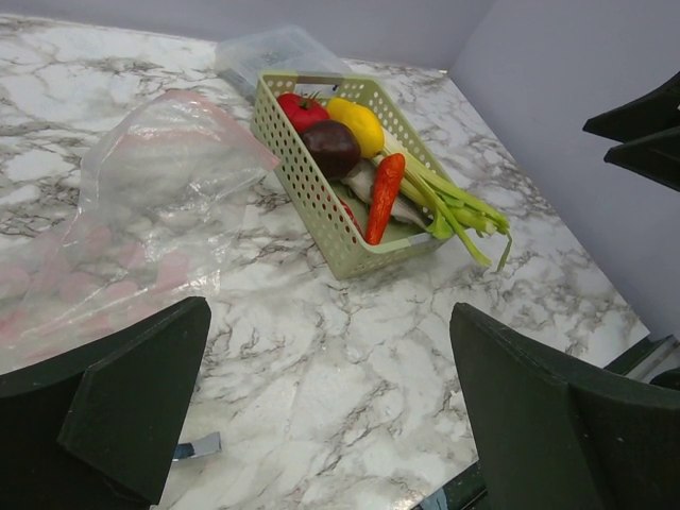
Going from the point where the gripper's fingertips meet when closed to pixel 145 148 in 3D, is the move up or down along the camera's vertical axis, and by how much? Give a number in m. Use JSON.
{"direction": "up", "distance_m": 0.117}

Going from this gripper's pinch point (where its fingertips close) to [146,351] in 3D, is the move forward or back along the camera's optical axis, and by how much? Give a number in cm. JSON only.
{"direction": "back", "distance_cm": 4.6}

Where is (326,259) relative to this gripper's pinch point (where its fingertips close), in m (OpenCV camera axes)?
(-0.013, -0.019, 0.360)

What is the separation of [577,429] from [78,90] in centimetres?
60.9

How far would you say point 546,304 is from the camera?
2.162 feet

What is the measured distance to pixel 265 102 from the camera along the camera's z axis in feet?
1.76

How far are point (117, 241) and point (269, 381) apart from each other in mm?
208

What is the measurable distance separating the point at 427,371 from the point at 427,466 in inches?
4.15

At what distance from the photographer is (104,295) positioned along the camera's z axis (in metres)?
0.38

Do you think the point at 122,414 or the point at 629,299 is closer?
the point at 122,414

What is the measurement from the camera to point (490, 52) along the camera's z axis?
0.93m

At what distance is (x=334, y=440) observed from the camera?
1.306 ft

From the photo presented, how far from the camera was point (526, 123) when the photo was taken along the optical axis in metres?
0.89

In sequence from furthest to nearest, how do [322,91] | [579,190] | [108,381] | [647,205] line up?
[579,190]
[647,205]
[322,91]
[108,381]

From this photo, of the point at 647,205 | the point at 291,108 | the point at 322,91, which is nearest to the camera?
the point at 291,108

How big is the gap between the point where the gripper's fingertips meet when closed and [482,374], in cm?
5.9

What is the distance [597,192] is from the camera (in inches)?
31.42

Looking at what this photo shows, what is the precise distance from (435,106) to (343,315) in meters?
0.58

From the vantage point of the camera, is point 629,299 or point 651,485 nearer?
point 651,485

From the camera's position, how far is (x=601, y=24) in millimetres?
748

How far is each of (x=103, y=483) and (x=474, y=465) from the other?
459mm

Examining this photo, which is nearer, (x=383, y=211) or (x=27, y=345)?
(x=27, y=345)

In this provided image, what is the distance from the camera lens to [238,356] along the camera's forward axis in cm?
40.4

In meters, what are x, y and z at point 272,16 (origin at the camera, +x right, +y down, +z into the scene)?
(-0.118, -0.409, 0.692)

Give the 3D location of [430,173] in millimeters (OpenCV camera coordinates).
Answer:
(123, -121, 581)

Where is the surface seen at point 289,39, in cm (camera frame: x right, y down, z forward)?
(-9.1, -37.6, 70.5)

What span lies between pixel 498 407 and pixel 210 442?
28.8 centimetres
